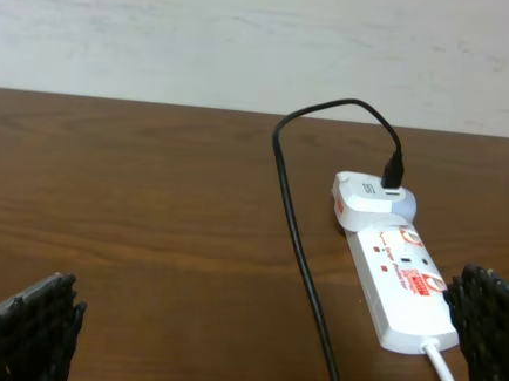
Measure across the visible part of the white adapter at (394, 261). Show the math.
Actual size: about 15.7 cm
Edges: (365, 175), (425, 352)
Size in the image = sqrt((425 - 365)^2 + (352 - 175)^2) = 187 px
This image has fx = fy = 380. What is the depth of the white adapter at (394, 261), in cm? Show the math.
Distance = focal length * actual size / size in the image = 380 * 15.7 / 187 = 31.9 cm
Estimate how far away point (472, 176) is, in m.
0.512
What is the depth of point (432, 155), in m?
0.557
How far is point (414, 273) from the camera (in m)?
0.310
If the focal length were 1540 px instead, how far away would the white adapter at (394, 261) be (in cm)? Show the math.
Distance = focal length * actual size / size in the image = 1540 * 15.7 / 187 = 129.3 cm
